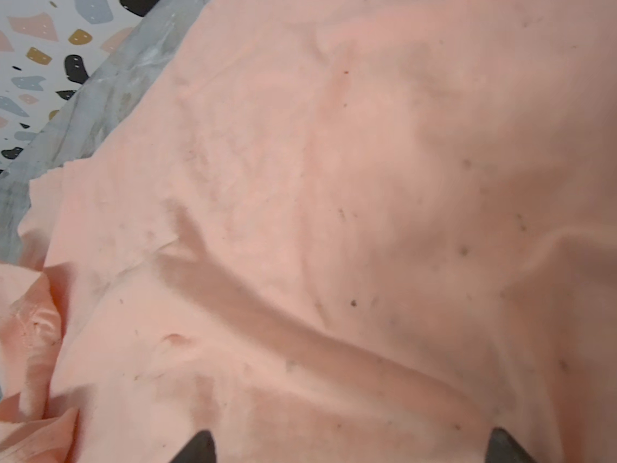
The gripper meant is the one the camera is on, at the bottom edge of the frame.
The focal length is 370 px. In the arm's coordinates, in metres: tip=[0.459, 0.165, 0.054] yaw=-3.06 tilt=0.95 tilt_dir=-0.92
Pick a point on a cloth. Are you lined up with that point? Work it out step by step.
Cloth: at (483, 181)
Where the gripper would land if lowered straight down: (407, 429)
Gap right in the image: about 0.033 m
Gap up in the image: about 0.073 m
Image right, in the arm's axes = (cos(yaw), sin(yaw)) = (cos(-3.06), sin(-3.06)) = (-0.997, -0.082)
Image up, in the arm's axes = (-sin(yaw), cos(yaw)) = (0.082, -0.997)
Move = gap right * image right + gap up * image up = 0.033 * (-0.997, -0.082) + 0.073 * (0.082, -0.997) = (-0.027, -0.075) m
New position = tip + move = (0.459, 0.165) + (-0.027, -0.075) = (0.432, 0.090) m
Distance to move = sqrt((-0.027)^2 + (-0.075)^2) = 0.080 m
Lined up (within 0.02 m)? 0.080 >= 0.02, so no
